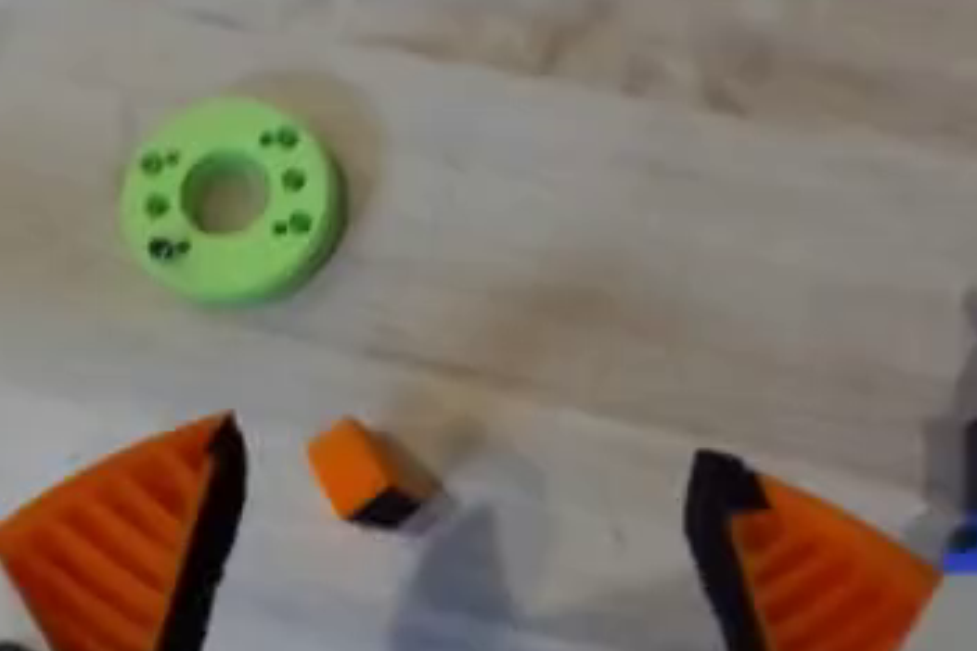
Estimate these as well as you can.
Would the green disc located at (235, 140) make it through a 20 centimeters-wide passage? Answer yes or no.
yes

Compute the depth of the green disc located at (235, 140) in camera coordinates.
Roughly 41.5 centimeters.

